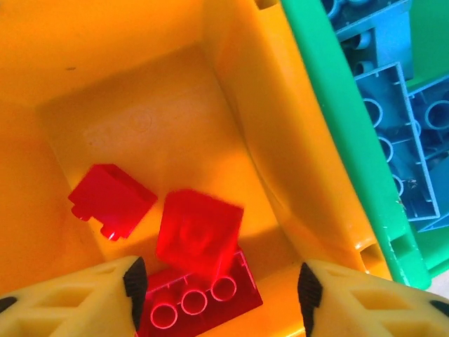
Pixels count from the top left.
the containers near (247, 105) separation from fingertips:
7.3 centimeters.
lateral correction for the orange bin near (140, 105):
Left.
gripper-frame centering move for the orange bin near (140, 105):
4.5 centimeters to the left, 3.8 centimeters up.
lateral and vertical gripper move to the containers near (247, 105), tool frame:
1.1 centimeters to the right, 4.3 centimeters up.
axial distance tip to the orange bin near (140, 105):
8.2 centimeters.
